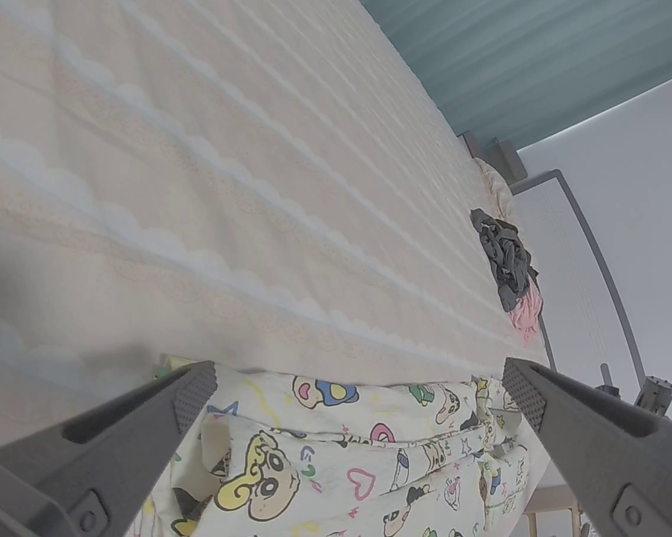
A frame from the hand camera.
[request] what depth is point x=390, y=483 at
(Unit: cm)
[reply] I'd say 21.6 centimetres.
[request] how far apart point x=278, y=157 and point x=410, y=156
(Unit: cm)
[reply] Roughly 38.7 centimetres in a straight line.
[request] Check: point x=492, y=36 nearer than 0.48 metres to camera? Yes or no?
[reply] No
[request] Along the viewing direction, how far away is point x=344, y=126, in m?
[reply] Approximately 0.383 metres.
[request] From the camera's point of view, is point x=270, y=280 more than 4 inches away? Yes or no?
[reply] Yes
